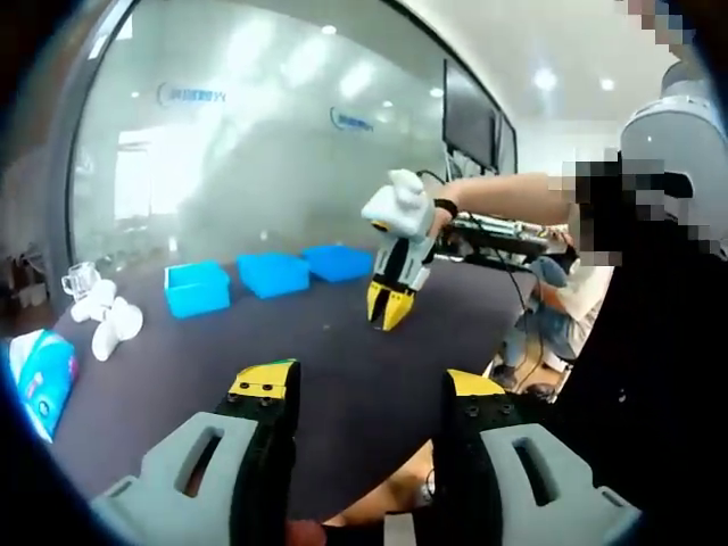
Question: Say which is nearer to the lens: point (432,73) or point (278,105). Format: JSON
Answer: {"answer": "point (278,105)"}

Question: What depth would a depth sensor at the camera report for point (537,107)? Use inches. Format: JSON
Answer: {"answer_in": 84.9}

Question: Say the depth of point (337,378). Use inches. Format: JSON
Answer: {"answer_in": 8.9}

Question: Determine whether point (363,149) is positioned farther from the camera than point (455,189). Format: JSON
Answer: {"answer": true}

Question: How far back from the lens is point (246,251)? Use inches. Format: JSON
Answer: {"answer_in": 27.5}

